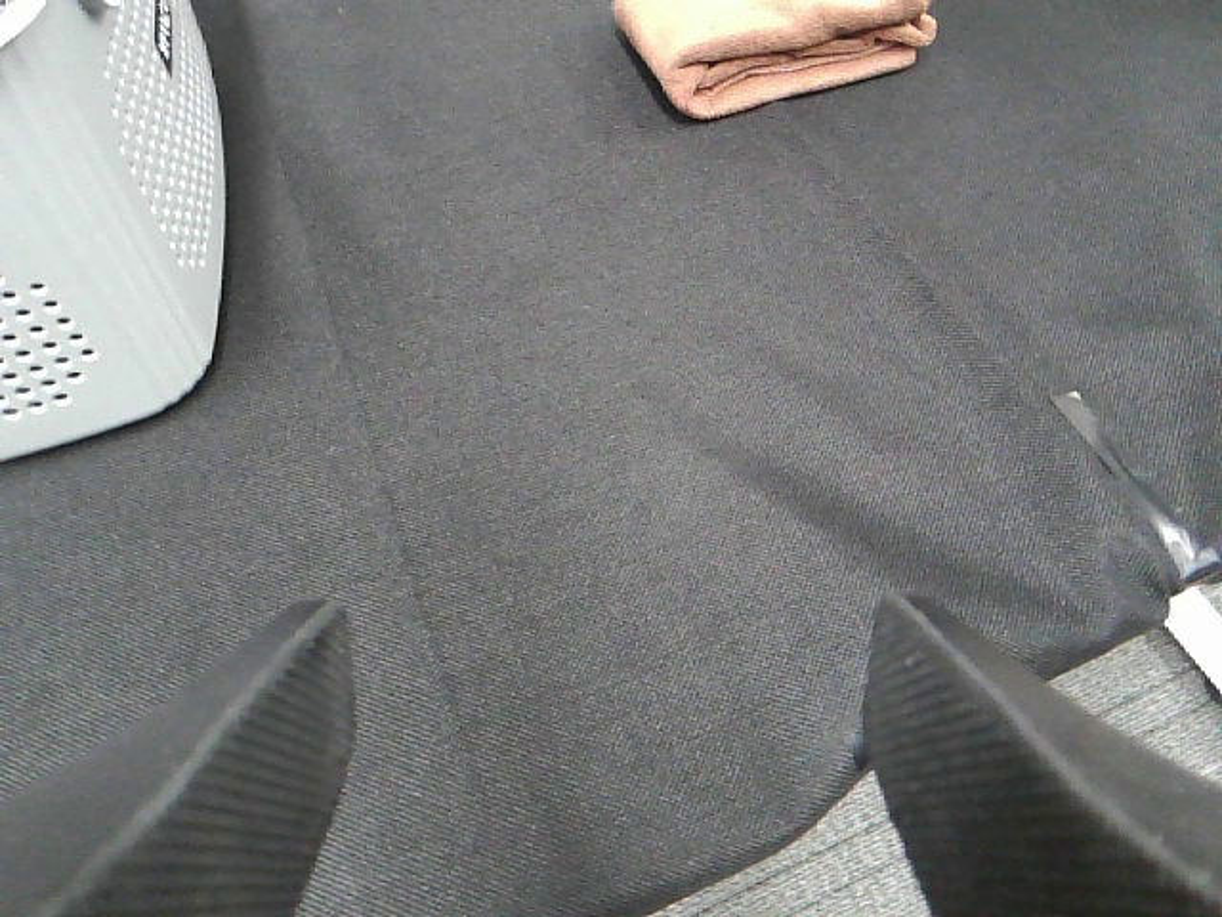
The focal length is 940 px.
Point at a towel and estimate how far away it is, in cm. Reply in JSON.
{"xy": [774, 46], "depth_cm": 51.9}
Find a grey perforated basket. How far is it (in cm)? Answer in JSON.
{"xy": [96, 232], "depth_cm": 34.9}
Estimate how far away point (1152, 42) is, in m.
0.58
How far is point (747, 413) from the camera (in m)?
0.43
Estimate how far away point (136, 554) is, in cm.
39.0
